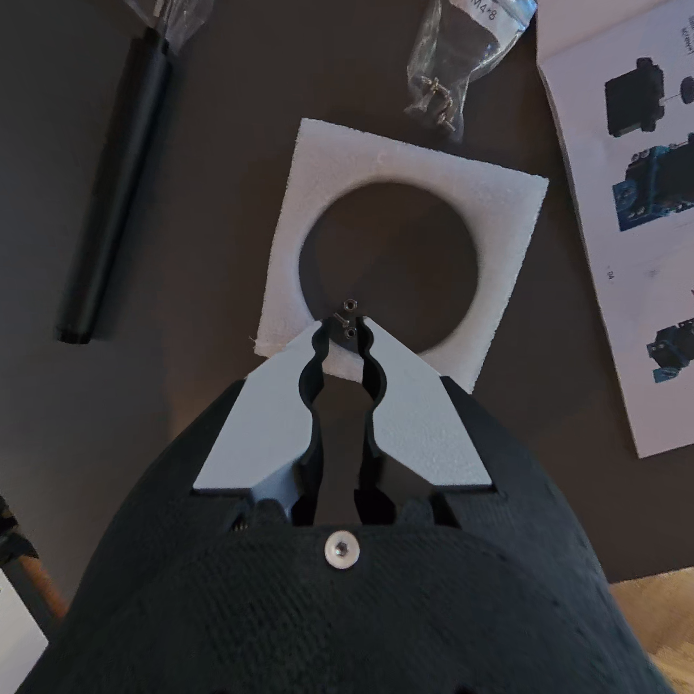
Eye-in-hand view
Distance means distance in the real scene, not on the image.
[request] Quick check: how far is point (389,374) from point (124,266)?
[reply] 0.17 meters
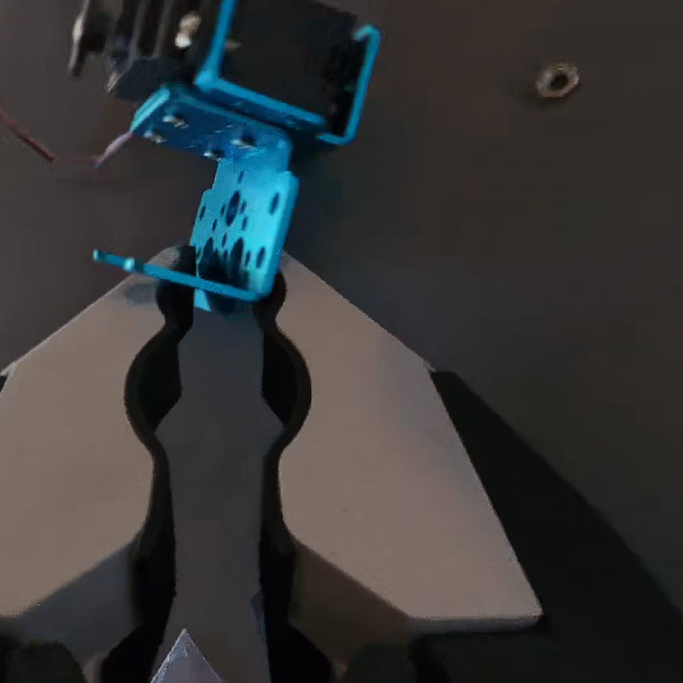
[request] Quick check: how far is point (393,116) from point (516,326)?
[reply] 0.06 meters
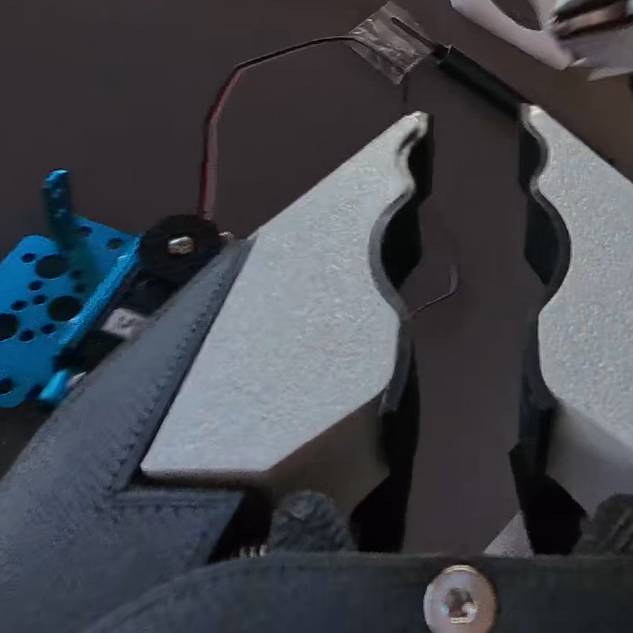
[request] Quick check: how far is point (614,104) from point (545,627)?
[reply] 0.54 meters
